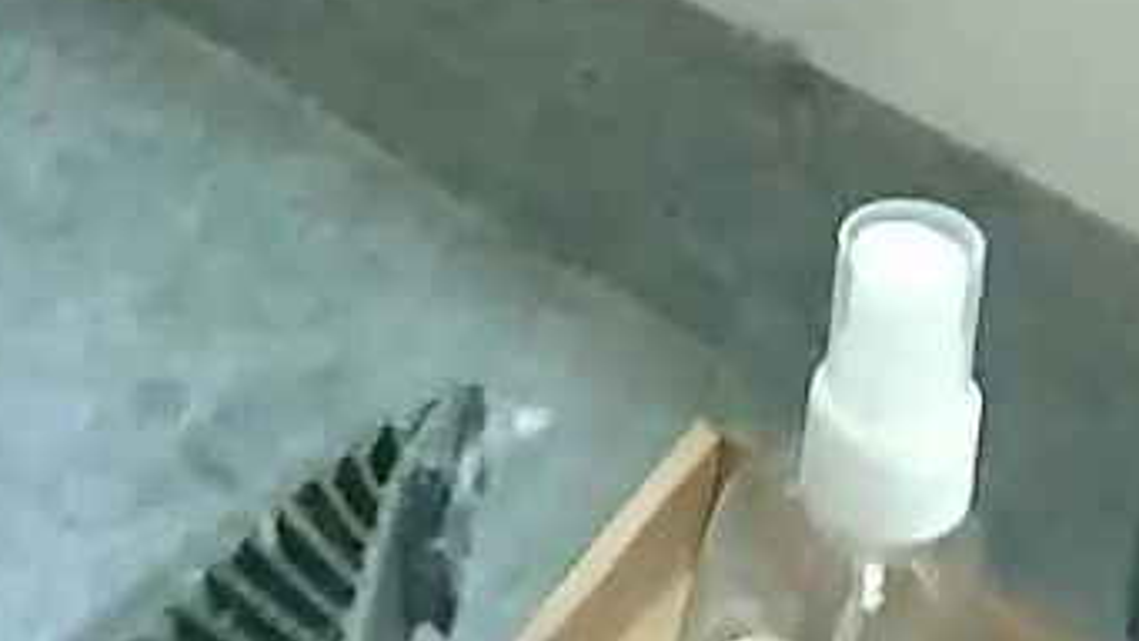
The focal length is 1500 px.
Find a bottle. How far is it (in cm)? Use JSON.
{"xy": [840, 569], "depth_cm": 20.9}
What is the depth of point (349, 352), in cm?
33.3
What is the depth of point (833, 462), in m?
0.197
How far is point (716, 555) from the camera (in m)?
0.232
